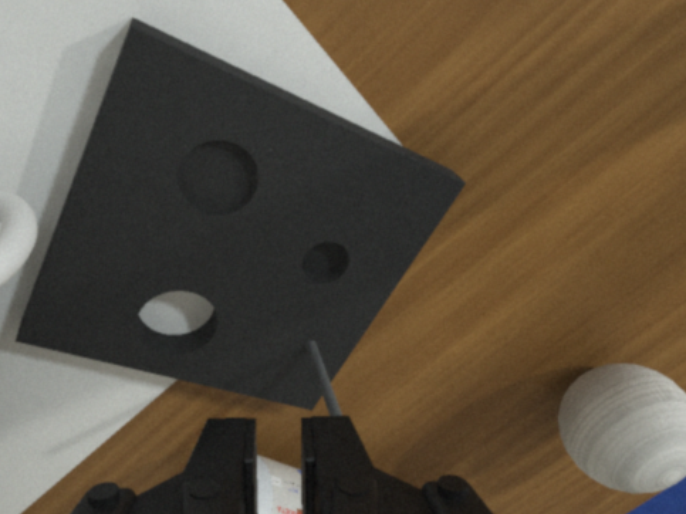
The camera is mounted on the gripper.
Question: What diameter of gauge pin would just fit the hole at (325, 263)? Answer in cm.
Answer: 2.0 cm

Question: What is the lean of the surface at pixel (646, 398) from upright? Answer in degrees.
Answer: 15°

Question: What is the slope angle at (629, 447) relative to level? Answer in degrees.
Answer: 48°

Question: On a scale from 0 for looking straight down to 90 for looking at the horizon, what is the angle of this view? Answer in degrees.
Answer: 36°

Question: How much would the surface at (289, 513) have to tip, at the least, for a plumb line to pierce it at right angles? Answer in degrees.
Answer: 64°

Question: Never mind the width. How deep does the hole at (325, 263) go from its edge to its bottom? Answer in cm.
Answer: 0.8 cm

